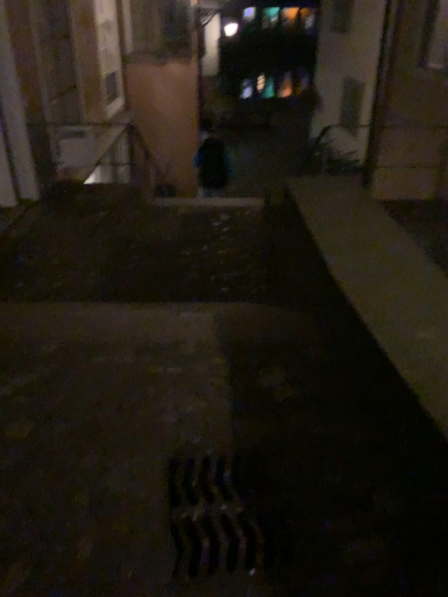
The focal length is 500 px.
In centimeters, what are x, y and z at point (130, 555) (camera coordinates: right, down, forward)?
(-27, 77, 145)

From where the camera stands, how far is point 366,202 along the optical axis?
10.1 ft

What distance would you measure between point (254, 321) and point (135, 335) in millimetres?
604

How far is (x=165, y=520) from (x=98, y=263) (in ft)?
10.7

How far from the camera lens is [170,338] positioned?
94.7 inches

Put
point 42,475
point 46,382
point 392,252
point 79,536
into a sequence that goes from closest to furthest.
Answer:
1. point 79,536
2. point 42,475
3. point 46,382
4. point 392,252

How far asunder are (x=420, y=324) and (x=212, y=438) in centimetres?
89

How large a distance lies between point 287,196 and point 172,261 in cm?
172

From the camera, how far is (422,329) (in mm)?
1850

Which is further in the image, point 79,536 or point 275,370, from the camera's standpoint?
point 275,370

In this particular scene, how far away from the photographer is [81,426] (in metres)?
1.88

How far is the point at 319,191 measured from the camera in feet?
10.5

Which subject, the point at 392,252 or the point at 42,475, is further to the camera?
the point at 392,252

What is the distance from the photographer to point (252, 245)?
491 centimetres

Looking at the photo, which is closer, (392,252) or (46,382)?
(46,382)

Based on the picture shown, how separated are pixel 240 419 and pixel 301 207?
1.45m

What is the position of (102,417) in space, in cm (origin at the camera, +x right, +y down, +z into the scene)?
(-47, 49, 192)

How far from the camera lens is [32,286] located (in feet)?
13.4

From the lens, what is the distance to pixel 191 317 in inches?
101

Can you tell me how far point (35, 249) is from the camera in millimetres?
4824

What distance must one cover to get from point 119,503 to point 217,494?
0.32m

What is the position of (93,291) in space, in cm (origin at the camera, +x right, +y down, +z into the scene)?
(-106, 0, 407)

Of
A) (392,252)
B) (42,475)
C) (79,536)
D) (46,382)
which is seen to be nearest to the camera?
(79,536)
